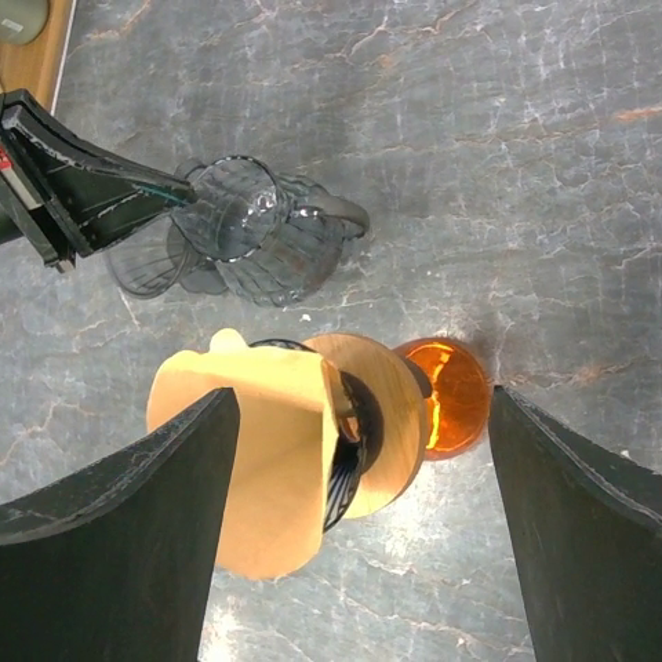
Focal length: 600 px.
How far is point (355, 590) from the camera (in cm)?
48.4
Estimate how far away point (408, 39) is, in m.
0.459
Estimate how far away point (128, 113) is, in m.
0.619
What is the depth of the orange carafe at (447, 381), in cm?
43.9
